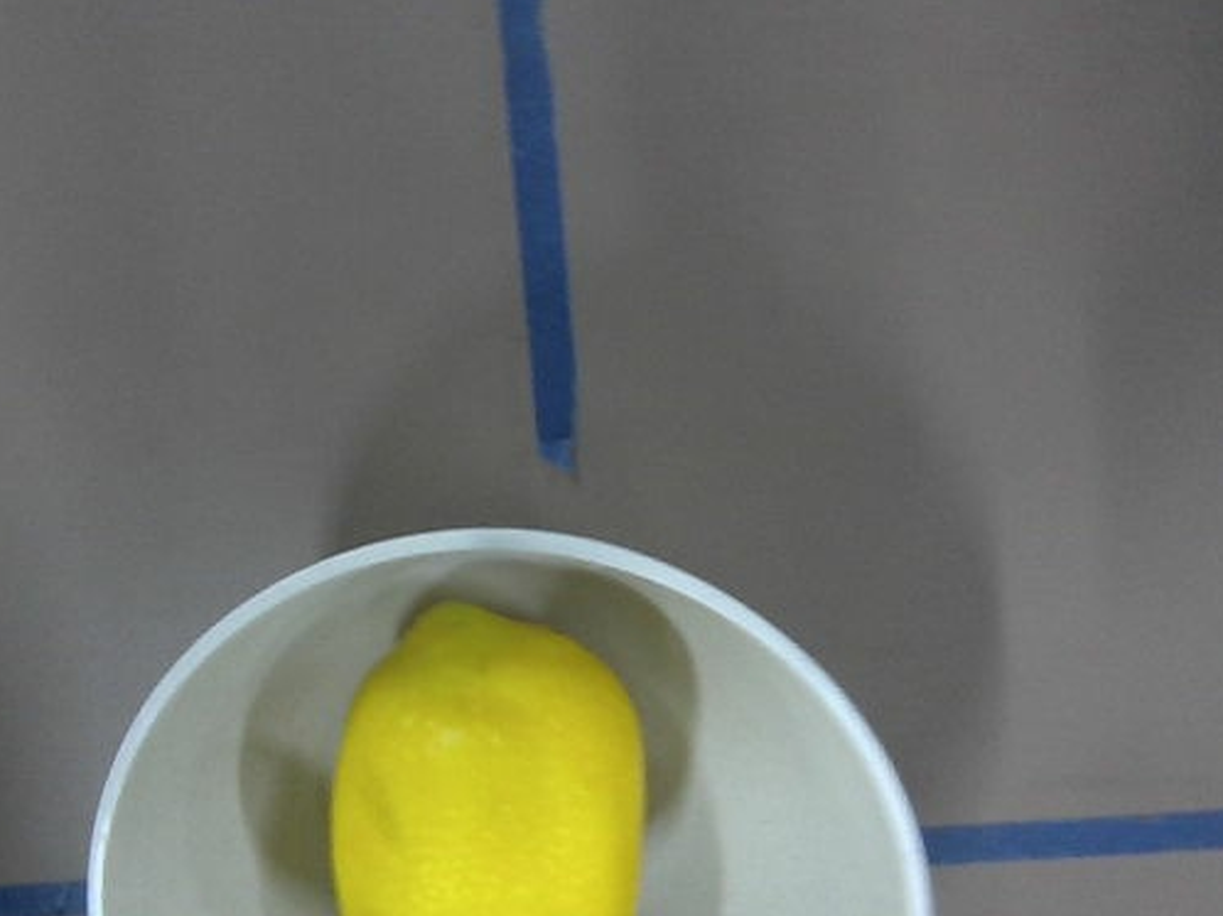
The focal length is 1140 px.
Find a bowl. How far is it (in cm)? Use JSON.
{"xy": [799, 909], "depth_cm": 23.7}
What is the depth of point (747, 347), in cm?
24.5
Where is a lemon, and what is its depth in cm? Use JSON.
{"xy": [489, 821], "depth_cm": 20.8}
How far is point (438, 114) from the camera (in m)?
0.240
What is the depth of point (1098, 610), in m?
0.250
